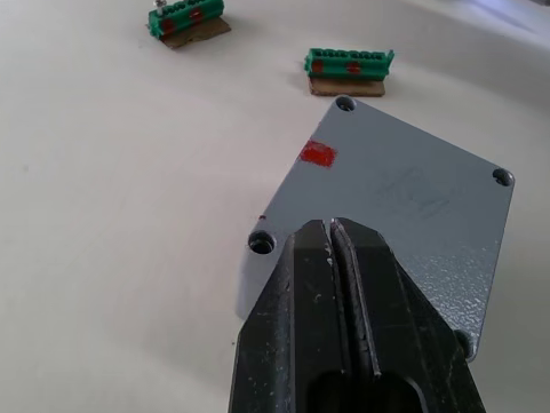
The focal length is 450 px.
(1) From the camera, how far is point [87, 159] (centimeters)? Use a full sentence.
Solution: The estimated depth of point [87, 159] from the camera is 20.7 centimeters.
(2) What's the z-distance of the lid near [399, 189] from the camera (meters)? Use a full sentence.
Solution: From the viewpoint of this photo, the lid near [399, 189] is 0.145 meters away.
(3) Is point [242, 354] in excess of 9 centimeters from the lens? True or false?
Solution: False.
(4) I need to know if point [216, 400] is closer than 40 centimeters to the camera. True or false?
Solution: True.
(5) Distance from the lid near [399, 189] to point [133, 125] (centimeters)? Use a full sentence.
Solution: The vector from point [133, 125] to the lid near [399, 189] has a length of 13.7 centimeters.
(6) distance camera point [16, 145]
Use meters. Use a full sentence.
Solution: Point [16, 145] is at a depth of 0.206 meters.
